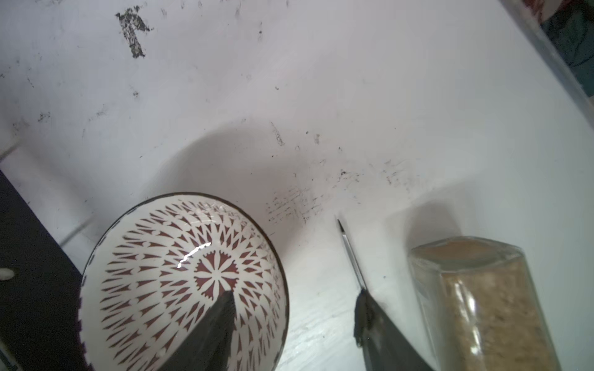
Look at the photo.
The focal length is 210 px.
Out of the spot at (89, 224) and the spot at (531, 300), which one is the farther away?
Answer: the spot at (89, 224)
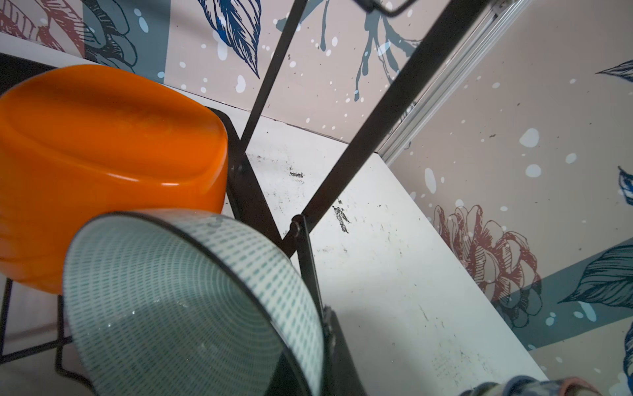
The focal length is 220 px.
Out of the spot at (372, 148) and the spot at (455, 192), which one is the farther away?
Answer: the spot at (455, 192)
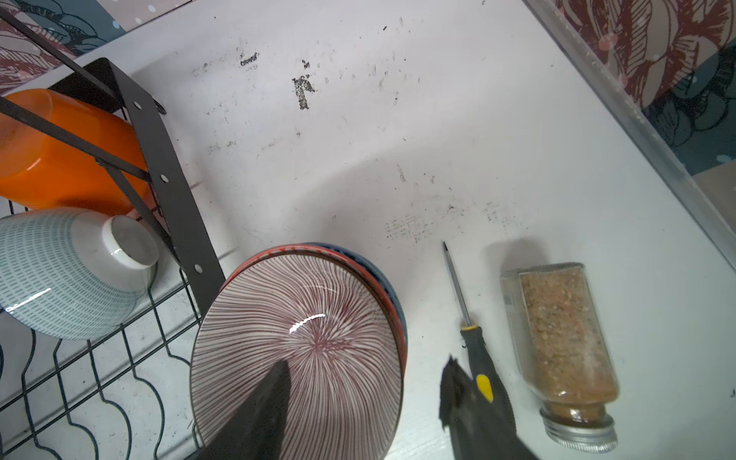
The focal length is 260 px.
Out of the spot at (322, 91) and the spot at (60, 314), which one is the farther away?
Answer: the spot at (322, 91)
